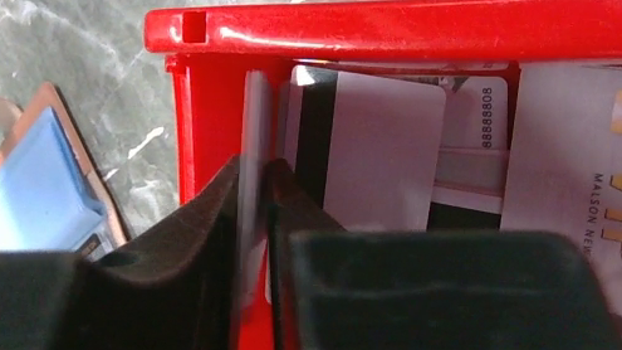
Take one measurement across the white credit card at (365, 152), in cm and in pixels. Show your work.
Real size: about 4.9 cm
Opposite edges: (284, 141), (436, 163)
Apparent size = sqrt((436 - 284)^2 + (163 - 141)^2) = 154 px
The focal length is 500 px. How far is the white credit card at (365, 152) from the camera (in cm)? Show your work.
Distance from the camera = focal length * real size / apparent size = 500 * 4.9 / 154 = 15.9 cm
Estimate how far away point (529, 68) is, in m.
0.132
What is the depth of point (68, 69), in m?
0.267
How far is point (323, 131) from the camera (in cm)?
16.0
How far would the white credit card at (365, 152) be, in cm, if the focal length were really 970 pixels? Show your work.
Distance from the camera = focal length * real size / apparent size = 970 * 4.9 / 154 = 30.9 cm
